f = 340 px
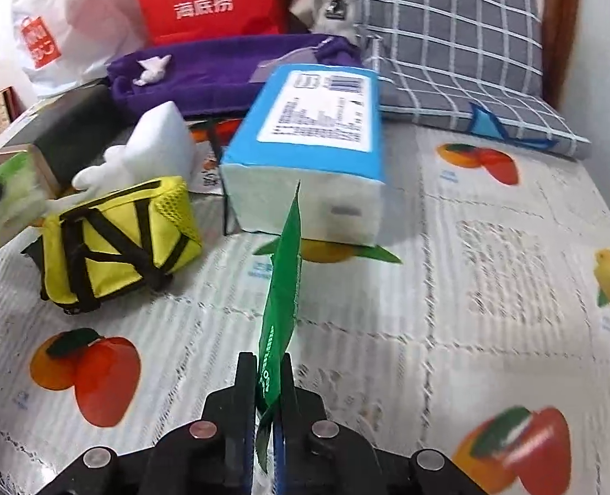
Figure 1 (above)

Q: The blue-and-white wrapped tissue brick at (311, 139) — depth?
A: About 7.4 inches
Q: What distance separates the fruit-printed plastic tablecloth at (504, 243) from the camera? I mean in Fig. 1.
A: About 8.4 inches
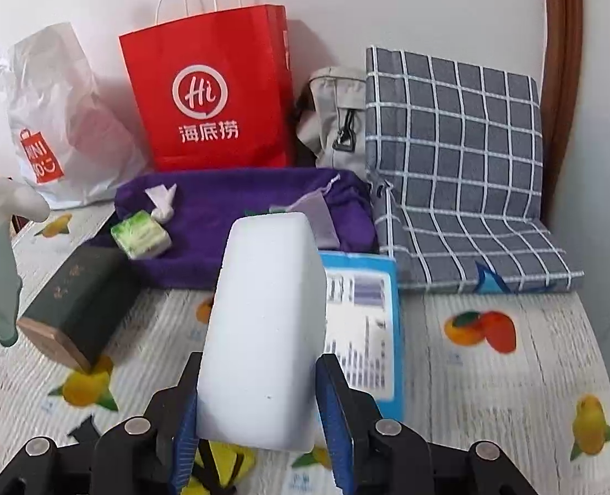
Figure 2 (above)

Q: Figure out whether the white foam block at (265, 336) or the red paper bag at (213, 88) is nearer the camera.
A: The white foam block
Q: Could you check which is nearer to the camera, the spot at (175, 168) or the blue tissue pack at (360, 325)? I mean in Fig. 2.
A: The blue tissue pack at (360, 325)
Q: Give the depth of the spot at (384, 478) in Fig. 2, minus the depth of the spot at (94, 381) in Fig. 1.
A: -3.5 inches
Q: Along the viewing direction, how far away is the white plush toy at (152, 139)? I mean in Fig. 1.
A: About 8.3 inches
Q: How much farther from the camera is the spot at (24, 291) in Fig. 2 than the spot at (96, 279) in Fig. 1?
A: 7.4 inches
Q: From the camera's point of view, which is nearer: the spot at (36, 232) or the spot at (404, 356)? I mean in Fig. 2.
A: The spot at (404, 356)
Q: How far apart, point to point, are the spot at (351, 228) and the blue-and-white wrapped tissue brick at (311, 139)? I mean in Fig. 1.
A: About 2.2 inches
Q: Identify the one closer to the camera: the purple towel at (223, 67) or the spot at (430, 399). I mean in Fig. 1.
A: The spot at (430, 399)
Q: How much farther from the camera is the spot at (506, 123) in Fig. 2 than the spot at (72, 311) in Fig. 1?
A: 8.7 inches
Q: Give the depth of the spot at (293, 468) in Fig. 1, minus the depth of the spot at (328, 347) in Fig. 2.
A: -6.6 inches
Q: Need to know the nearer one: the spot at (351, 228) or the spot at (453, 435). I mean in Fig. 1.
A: The spot at (453, 435)
